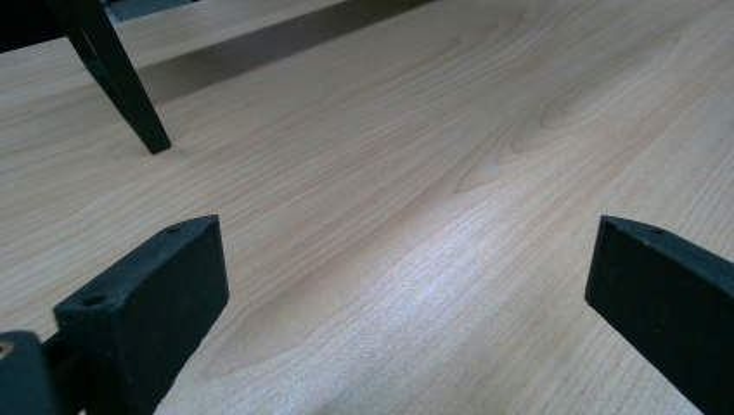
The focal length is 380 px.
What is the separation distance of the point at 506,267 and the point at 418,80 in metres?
0.138

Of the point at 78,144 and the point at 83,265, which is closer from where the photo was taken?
the point at 83,265

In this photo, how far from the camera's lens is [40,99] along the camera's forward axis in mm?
233

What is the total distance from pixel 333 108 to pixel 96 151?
12.1 cm

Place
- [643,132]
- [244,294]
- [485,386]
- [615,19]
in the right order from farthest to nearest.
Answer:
[615,19] > [643,132] > [244,294] > [485,386]

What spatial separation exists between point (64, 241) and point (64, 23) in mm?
198

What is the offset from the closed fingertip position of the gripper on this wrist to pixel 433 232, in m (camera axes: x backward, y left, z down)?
(-0.020, -0.014, 0.002)

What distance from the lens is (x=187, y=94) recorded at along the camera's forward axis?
0.225 m

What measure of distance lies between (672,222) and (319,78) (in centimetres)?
18.8

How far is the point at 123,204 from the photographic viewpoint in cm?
15.4

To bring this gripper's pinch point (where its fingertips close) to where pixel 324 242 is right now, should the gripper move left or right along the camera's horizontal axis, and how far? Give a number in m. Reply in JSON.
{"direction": "left", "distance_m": 0.025}

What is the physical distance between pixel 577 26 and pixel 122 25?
1.241ft

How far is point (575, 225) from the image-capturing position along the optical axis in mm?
131

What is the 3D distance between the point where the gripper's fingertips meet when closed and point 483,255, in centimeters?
3.2

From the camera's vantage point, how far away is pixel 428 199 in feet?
0.475

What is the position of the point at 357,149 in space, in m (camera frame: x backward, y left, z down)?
(-0.172, 0.003, -0.026)

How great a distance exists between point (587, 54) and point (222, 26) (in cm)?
27.7

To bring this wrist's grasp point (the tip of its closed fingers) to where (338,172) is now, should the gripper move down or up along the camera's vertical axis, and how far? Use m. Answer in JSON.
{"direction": "up", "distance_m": 0.022}

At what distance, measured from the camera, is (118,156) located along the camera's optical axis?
181mm

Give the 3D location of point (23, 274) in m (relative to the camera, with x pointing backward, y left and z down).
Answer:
(-0.130, 0.119, 0.023)

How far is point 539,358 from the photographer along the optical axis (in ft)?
0.321

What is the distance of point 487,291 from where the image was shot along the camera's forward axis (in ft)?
0.374

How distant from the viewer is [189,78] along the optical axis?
0.241 meters

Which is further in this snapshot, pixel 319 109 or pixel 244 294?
pixel 319 109

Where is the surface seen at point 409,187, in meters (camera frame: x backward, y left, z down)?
(-0.151, -0.018, -0.008)

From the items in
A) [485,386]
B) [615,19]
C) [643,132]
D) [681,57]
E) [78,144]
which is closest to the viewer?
[485,386]

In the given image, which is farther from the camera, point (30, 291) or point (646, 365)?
point (30, 291)
